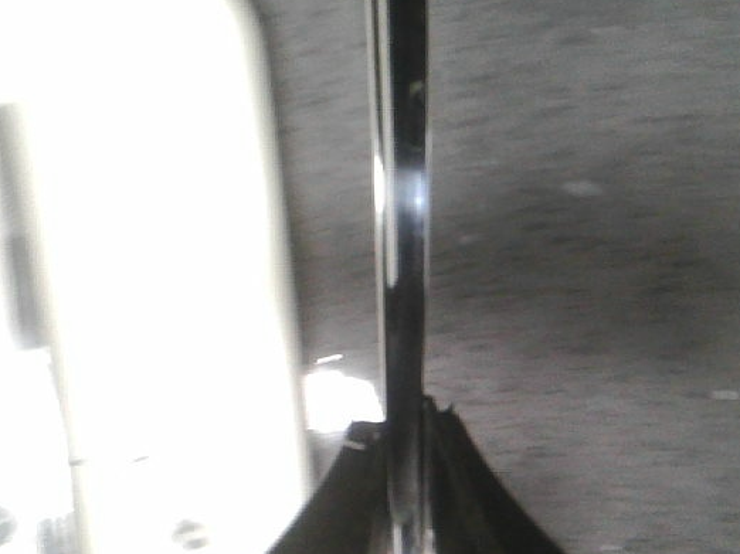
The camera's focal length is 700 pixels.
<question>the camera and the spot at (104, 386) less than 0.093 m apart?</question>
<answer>nope</answer>
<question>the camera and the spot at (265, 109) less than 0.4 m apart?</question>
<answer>yep</answer>
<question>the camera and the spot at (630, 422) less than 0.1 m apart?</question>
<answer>nope</answer>
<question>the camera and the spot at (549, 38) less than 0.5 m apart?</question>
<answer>yep</answer>
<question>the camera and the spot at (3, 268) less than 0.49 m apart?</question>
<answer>yep</answer>
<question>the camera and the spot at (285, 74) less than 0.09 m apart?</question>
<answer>nope</answer>
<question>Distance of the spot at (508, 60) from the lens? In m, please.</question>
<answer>0.22 m</answer>
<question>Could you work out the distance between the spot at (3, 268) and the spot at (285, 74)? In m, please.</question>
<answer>0.11 m</answer>
